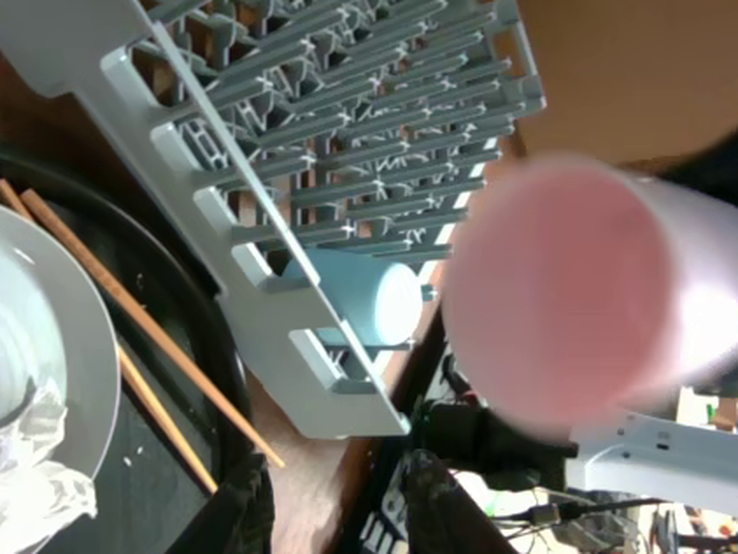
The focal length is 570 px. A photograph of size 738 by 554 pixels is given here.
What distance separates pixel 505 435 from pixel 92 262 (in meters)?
0.363

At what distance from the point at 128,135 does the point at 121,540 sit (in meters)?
0.232

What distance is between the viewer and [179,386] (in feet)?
1.193

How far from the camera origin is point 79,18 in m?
0.261

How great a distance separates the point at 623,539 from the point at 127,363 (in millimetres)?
1425

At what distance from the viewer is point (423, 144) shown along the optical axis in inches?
21.84

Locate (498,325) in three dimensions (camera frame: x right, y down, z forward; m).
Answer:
(0.035, 0.013, 0.158)

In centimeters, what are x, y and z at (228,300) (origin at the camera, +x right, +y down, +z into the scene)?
(-9.2, 1.5, 36.8)

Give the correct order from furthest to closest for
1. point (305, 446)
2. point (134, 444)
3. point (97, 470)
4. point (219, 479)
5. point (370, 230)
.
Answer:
point (370, 230), point (305, 446), point (219, 479), point (134, 444), point (97, 470)

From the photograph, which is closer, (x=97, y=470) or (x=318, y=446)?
(x=97, y=470)

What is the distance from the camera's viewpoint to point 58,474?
0.892ft

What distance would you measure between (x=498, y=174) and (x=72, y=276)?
2.069 feet

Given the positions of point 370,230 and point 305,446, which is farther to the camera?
point 370,230

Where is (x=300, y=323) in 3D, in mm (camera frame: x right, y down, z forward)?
(-43, 29, 357)

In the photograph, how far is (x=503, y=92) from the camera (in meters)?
0.670

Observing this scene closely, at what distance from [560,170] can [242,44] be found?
1.128ft

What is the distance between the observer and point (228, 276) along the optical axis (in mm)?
350

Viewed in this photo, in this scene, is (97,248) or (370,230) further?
(370,230)

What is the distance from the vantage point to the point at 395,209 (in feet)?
1.582

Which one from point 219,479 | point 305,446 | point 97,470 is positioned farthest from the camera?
point 305,446

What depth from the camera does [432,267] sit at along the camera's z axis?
1.942 ft

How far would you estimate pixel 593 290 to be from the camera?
14.0cm

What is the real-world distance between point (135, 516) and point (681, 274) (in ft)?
1.065
